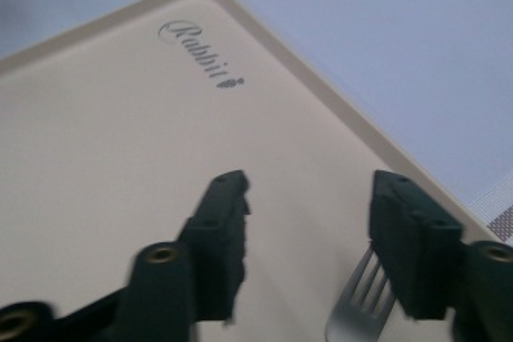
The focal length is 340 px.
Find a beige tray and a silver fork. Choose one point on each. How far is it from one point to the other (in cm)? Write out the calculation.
Beige tray: pixel (102, 126), depth ≈ 23.2 cm
Silver fork: pixel (366, 301), depth ≈ 16.6 cm
Difference across the image ≈ 19.3 cm
Depth difference = 23.2 - 16.6 = 6.6 cm
Total distance = √(difference across the image² + depth difference²) = √(19.3² + 6.6²) = 20.4 cm
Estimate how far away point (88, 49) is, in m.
0.274
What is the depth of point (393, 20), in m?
0.278
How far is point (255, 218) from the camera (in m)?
0.192
